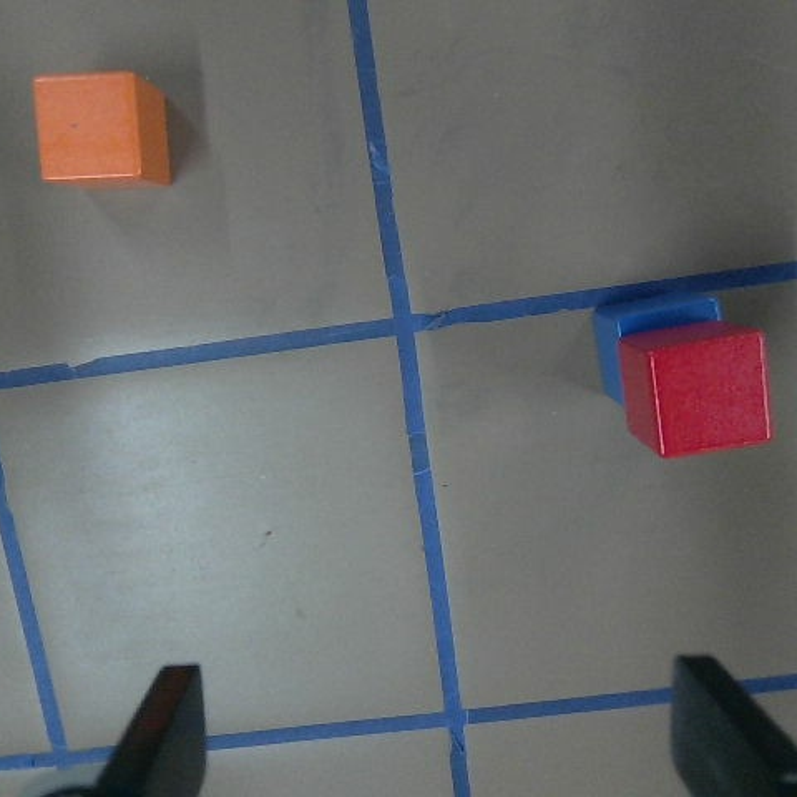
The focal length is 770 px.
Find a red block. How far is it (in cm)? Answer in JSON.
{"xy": [694, 377], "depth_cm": 33.4}
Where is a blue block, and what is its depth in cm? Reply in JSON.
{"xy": [664, 311], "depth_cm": 37.4}
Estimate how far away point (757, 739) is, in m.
0.11
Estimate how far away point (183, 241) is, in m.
0.42
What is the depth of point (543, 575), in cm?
45.0
